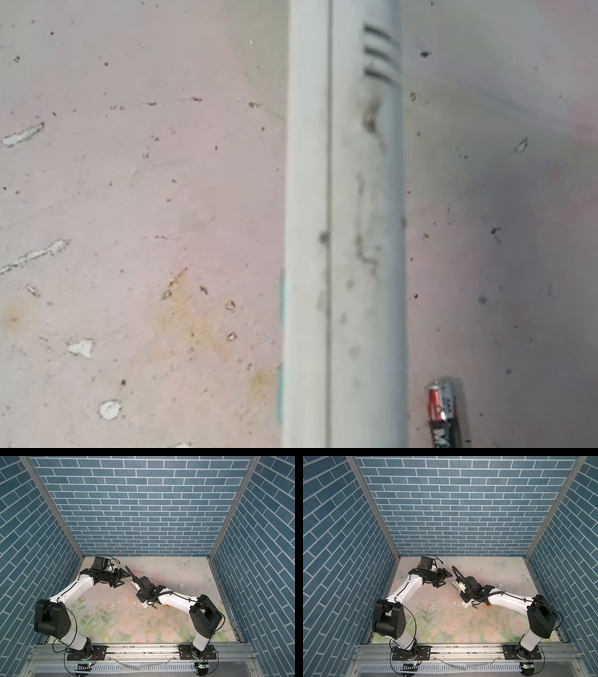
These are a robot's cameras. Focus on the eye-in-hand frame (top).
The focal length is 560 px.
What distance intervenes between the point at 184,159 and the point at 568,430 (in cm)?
17.3

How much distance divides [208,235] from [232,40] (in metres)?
0.079

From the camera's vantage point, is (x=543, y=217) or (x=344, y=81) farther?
(x=543, y=217)

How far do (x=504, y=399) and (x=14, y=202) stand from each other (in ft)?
0.641

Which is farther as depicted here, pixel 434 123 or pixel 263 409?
pixel 434 123

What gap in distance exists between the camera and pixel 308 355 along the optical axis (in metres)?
0.064

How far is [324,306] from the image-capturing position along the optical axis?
2.59 inches

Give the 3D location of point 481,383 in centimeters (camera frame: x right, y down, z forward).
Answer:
(6.8, 5.6, 19.9)

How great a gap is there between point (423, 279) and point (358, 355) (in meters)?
0.153

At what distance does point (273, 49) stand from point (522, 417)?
16.7cm

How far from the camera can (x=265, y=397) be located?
19.8 cm

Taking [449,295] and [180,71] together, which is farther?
[180,71]

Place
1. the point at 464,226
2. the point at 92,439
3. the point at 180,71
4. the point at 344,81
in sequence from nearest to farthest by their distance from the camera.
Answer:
the point at 344,81, the point at 92,439, the point at 464,226, the point at 180,71

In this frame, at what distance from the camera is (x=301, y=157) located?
7.1 centimetres

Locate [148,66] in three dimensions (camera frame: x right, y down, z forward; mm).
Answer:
(-59, -58, 242)

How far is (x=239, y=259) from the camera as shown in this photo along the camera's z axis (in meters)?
0.215

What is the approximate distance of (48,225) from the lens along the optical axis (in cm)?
22.0

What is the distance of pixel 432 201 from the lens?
0.222 meters

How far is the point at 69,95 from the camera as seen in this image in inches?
9.36

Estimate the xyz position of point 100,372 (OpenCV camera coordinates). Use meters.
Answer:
(-0.070, 0.051, 0.202)

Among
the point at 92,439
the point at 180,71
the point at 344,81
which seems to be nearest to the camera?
the point at 344,81

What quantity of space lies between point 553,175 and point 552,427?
9.3 cm

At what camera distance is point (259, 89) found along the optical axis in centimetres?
23.8
